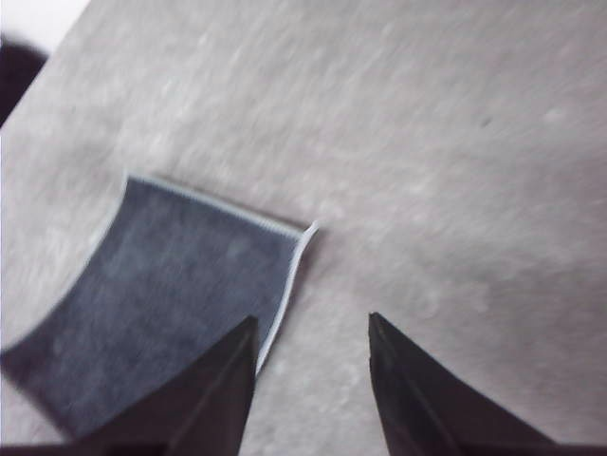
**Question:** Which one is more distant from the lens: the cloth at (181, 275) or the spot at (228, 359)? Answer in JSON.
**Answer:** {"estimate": "cloth at (181, 275)"}

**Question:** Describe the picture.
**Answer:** Two dark gripper fingers are at the bottom of the view, near a dark blue-grey, cloth-like item with a pale edge on a mottled grey surface.

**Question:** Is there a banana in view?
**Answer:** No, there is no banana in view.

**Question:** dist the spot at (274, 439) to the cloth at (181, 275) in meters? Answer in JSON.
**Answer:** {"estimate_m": 0.159}

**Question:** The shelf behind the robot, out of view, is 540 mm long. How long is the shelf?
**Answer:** The shelf is 540 mm long.

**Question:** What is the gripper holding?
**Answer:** Nothing, it looks empty.

